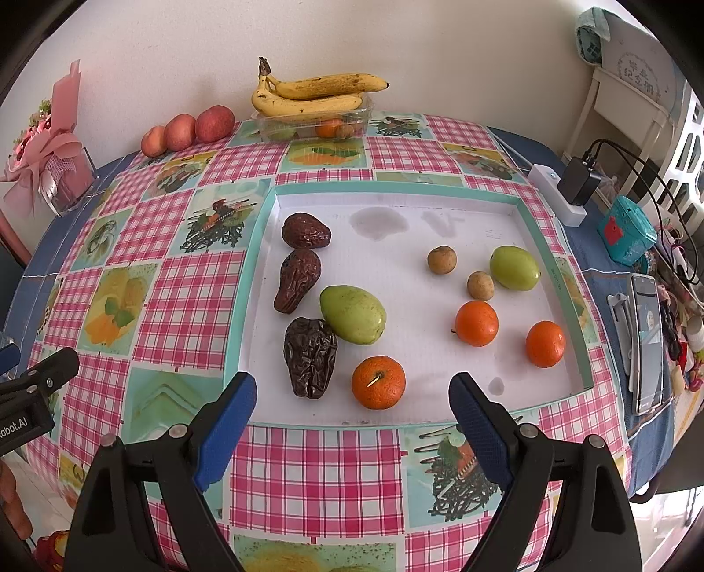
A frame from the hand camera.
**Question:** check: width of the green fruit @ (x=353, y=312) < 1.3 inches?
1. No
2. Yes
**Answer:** 1

